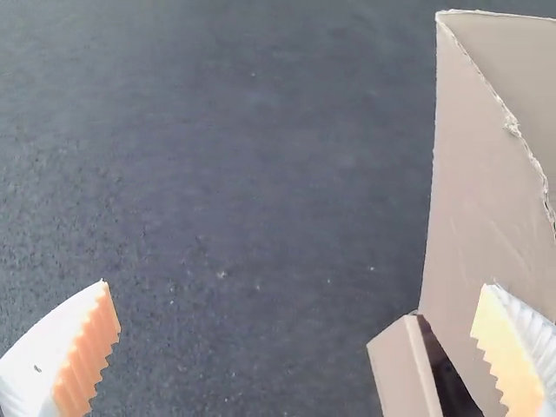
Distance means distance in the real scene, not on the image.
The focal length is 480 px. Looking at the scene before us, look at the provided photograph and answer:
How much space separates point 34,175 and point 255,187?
0.568ft

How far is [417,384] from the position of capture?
0.639ft

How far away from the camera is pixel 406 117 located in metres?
0.356

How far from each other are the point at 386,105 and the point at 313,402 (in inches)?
8.86

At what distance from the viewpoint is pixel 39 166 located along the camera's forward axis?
1.032 ft

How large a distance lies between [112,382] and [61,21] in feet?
1.133

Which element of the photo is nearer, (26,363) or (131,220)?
(26,363)

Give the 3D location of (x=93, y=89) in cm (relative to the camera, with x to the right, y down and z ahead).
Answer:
(-16.9, -10.5, 34.7)

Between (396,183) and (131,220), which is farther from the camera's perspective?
(396,183)

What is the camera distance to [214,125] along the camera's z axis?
33.9 cm

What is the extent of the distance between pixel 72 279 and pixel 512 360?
0.272 metres

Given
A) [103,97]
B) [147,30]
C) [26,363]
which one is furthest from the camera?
[147,30]

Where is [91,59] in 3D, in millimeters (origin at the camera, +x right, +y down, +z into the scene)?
(-182, -137, 361)

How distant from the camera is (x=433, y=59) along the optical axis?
387 mm

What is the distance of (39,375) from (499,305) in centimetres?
11.3

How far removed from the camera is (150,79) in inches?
13.94

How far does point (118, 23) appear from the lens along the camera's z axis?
0.381m

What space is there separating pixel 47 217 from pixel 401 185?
255mm

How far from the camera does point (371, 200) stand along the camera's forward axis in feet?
1.061

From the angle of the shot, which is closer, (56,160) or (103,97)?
(56,160)

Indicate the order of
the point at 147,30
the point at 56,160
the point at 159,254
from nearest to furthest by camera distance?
the point at 159,254 → the point at 56,160 → the point at 147,30

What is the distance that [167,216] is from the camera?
0.307 metres

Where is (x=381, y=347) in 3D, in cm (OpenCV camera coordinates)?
(4.4, 7.0, 24.7)
